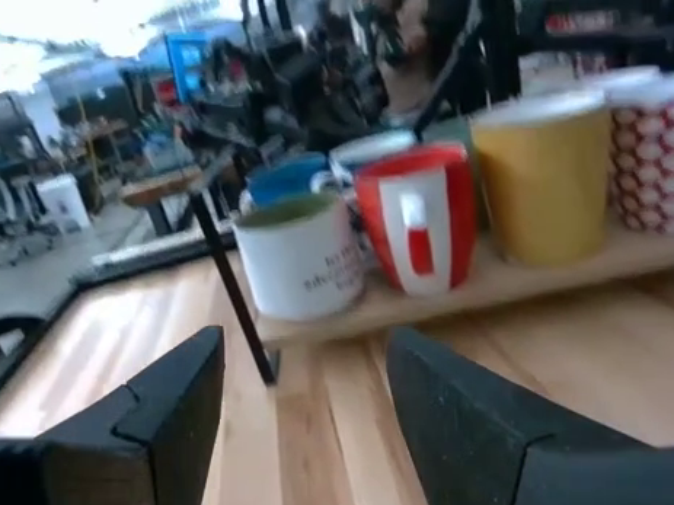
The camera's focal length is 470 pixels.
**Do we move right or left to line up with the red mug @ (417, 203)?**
Right

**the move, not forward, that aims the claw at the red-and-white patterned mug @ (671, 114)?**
26.7 centimetres right, then 4.4 centimetres up

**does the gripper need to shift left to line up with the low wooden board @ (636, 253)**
No

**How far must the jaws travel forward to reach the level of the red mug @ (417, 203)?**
22.8 centimetres

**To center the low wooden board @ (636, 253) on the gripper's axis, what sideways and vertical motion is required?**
27.0 centimetres right, then 5.7 centimetres down

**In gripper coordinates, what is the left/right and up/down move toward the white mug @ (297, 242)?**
1.1 centimetres right, then 5.2 centimetres down

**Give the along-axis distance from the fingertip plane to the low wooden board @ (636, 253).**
24.3 centimetres

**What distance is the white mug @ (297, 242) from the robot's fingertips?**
25.9 centimetres

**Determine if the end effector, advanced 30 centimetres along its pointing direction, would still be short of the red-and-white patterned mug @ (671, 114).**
No

